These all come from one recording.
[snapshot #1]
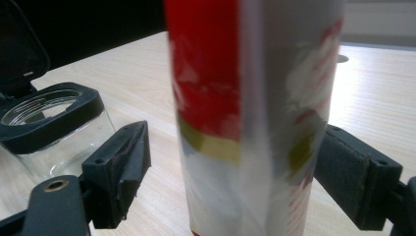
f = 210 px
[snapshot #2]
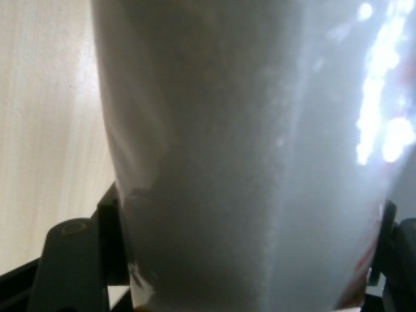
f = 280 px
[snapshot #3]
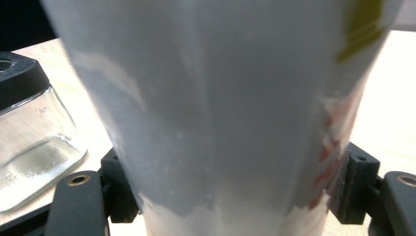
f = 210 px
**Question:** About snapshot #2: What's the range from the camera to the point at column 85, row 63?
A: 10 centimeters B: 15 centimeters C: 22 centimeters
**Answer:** C: 22 centimeters

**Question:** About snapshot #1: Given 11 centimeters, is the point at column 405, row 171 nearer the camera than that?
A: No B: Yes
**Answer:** A: No

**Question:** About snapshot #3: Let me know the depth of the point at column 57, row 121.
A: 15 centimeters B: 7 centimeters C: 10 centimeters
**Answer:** A: 15 centimeters

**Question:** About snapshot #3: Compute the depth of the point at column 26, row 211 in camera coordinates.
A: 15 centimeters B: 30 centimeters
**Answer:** A: 15 centimeters

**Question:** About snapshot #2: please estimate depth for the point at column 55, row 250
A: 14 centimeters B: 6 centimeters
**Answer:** B: 6 centimeters

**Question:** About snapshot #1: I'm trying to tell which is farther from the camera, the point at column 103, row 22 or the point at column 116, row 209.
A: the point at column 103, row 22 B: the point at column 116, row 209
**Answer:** A: the point at column 103, row 22

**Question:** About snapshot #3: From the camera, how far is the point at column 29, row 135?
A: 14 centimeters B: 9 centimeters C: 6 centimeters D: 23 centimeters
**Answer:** A: 14 centimeters

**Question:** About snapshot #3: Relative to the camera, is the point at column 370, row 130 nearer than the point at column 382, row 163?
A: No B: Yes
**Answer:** A: No

